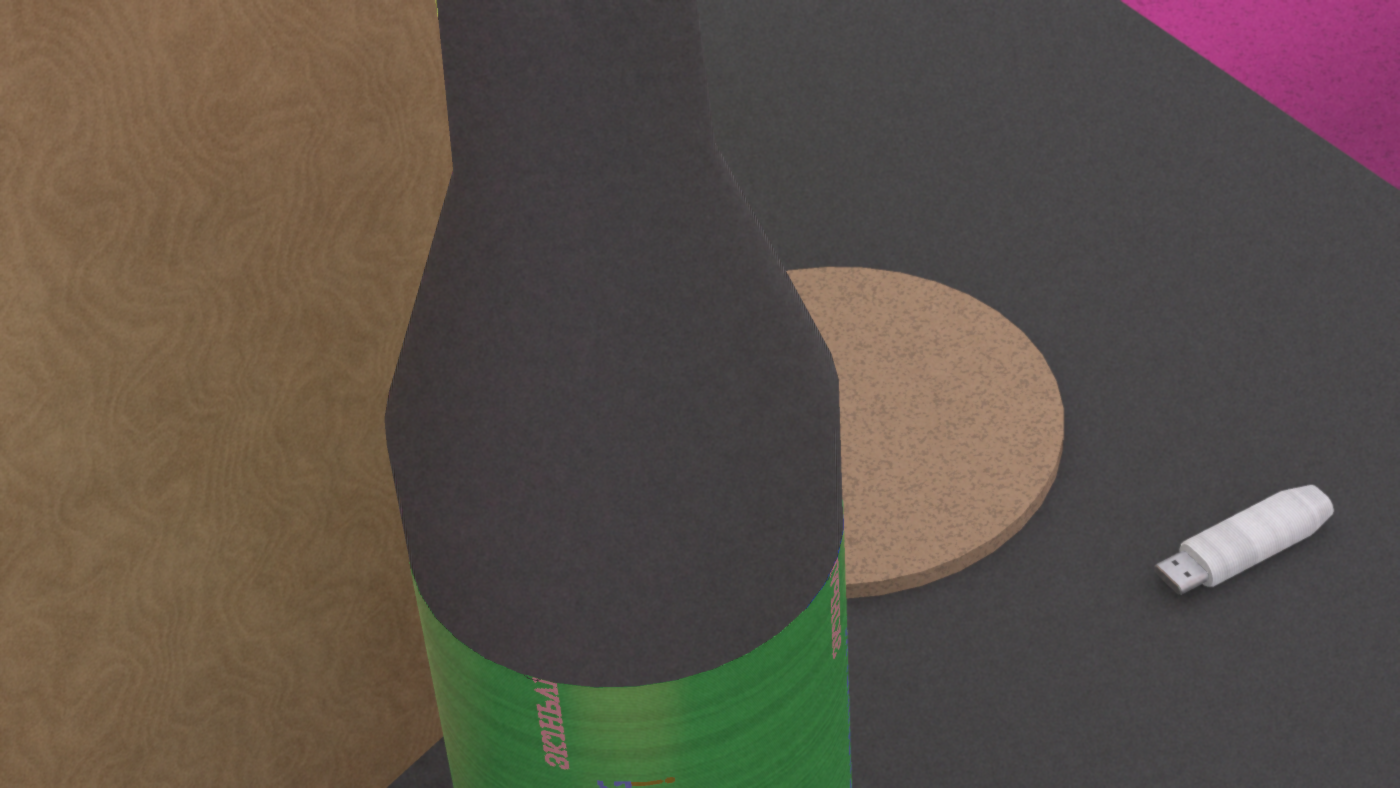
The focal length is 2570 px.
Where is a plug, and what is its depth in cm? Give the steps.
Position in the image: (1246, 539)
Edge pixels: (1232, 516), (1256, 563)
Size in the image = sqrt((1256 - 1232)^2 + (563 - 516)^2) = 53 px
Actual size ≈ 1.0 cm
Distance = focal length * actual size / size in the image = 2570 * 1.0 / 53 = 48.5 cm
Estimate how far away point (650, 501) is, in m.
0.313
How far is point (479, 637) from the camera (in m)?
0.334
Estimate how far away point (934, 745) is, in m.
0.468
